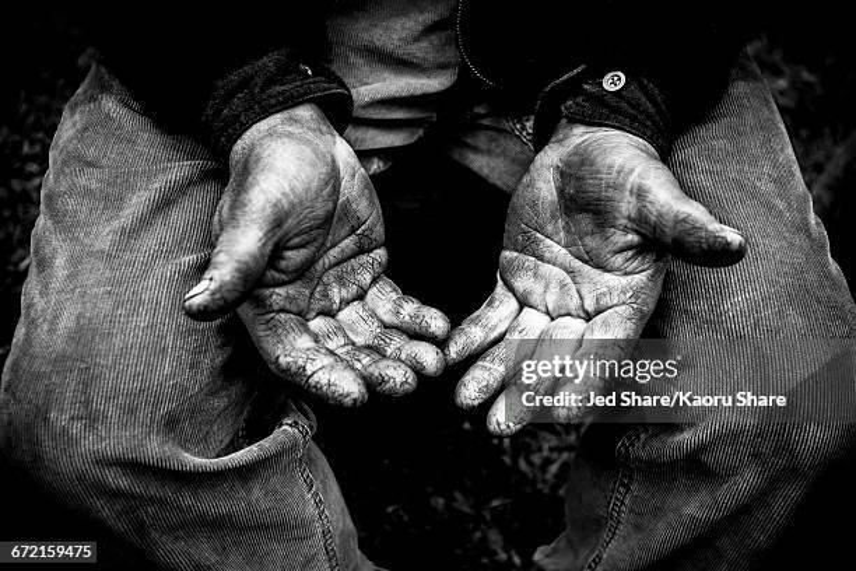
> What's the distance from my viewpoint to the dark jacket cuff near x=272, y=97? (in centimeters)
It's 81.0 cm away.
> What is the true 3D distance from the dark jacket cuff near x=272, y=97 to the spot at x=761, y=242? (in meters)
Estimated: 0.341 m.
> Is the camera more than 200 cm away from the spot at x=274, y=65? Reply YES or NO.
NO
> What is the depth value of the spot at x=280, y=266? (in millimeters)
Close to 752 mm.
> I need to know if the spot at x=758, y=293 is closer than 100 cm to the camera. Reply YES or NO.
YES
